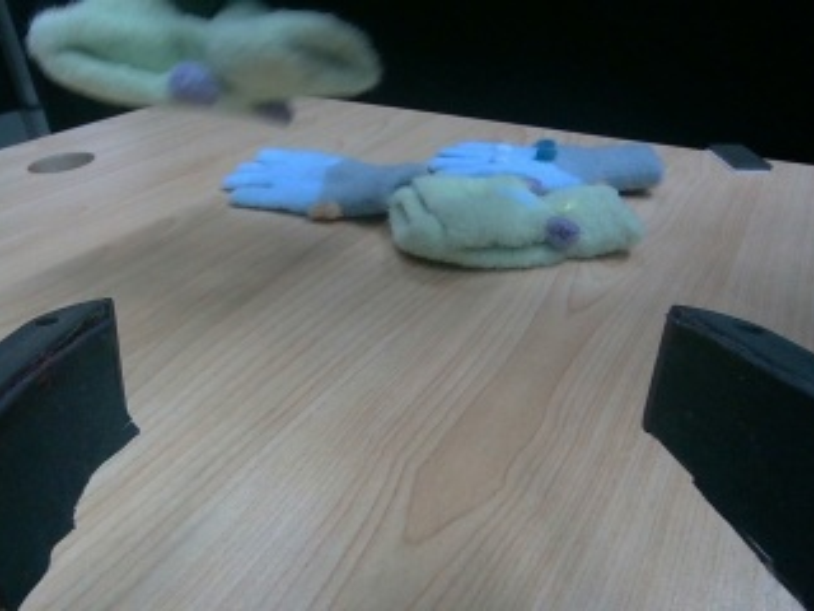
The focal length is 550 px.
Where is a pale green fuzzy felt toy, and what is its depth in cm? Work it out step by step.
Location: (466, 222)
Edges: (390, 221), (639, 221)
Size in pixels = 639 - 390 = 249 px
Real size ≈ 11.9 cm
Distance = focal length × real size / size in pixels = 550 × 11.9 / 249 = 26.3 cm
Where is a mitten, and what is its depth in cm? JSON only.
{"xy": [319, 184], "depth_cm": 32.6}
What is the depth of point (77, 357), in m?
0.078
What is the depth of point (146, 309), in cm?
24.2
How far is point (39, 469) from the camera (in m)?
0.069
